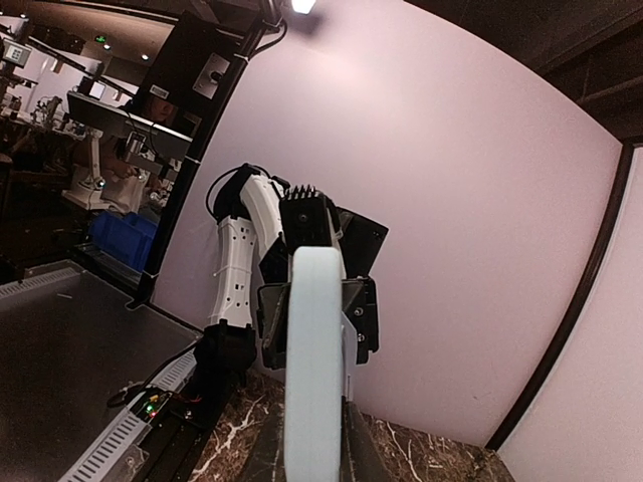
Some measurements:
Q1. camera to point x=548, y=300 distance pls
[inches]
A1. 29.1 in

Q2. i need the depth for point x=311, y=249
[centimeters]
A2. 8.2 cm

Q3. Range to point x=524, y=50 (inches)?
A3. 94.6 in

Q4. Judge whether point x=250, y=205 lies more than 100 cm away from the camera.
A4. no

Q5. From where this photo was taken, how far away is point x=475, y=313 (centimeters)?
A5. 74.5 cm

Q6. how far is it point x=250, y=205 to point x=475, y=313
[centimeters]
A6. 57.5 cm

